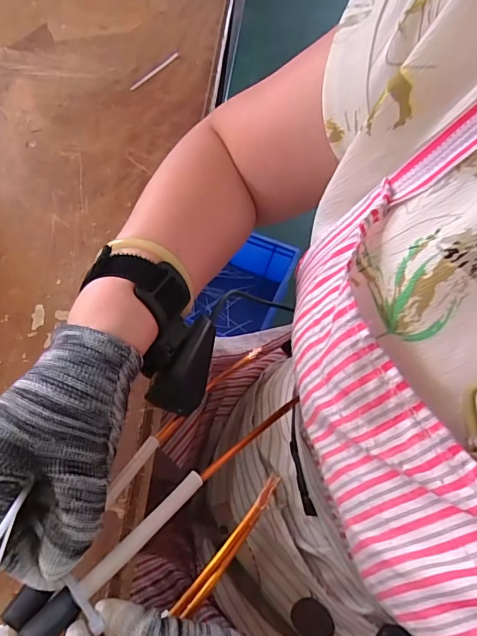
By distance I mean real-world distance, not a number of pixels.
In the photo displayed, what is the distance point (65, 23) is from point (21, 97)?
0.18 metres

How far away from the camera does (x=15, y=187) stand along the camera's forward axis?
0.44 meters

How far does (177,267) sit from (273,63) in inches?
85.15

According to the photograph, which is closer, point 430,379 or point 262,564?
point 430,379

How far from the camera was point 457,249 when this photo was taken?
206 millimetres

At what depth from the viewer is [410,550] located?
8.12 inches

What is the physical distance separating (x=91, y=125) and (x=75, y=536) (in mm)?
466

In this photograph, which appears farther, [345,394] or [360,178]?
[360,178]

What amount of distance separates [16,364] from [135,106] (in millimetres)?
364

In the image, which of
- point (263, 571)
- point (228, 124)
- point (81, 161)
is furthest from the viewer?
point (81, 161)

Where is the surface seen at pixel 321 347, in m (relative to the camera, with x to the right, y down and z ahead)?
(0.036, 0.015, 0.240)

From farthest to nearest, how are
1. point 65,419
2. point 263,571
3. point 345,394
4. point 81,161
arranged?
1. point 81,161
2. point 263,571
3. point 345,394
4. point 65,419

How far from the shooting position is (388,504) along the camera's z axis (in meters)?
0.21

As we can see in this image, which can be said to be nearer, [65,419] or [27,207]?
[65,419]

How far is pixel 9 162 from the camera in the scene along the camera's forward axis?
45.3 cm

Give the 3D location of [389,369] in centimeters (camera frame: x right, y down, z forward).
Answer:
(6.0, 2.3, 21.3)

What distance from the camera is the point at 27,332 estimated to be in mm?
351

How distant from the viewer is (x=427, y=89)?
22.2cm

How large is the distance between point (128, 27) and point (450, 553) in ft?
2.31

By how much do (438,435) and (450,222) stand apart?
0.295 feet

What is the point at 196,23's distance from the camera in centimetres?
65.3

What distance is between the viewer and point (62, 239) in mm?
408

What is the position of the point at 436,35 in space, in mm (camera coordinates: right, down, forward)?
(77, -119, 208)
